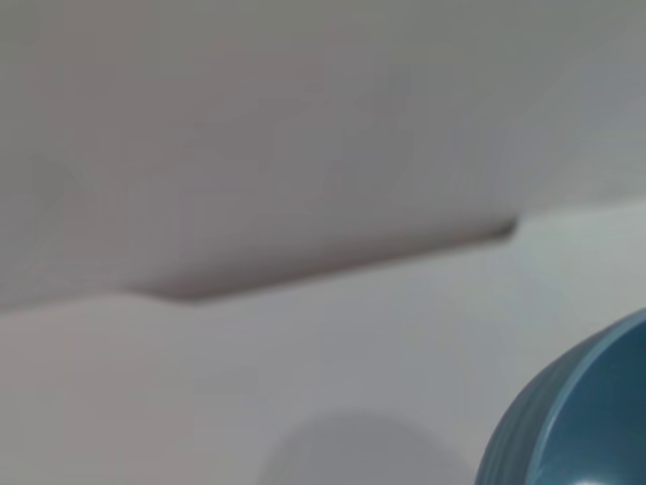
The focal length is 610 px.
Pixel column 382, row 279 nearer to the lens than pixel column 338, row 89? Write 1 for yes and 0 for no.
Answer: 0
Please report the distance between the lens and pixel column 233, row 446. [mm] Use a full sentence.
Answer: The estimated depth of pixel column 233, row 446 from the camera is 329 mm.
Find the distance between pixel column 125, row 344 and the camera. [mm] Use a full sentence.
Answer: The distance from the camera to pixel column 125, row 344 is 362 mm.
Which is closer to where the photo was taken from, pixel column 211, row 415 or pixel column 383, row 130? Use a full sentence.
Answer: Of pixel column 211, row 415 and pixel column 383, row 130, the camera is closer to pixel column 211, row 415.
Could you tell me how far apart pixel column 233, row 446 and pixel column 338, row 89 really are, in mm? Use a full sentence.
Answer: The vector from pixel column 233, row 446 to pixel column 338, row 89 has a length of 214 mm.
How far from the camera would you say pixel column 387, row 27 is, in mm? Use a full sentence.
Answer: From where the picture was taken, pixel column 387, row 27 is about 354 mm away.
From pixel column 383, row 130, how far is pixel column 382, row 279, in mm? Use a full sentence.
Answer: Between pixel column 383, row 130 and pixel column 382, row 279, the distance is 111 mm.
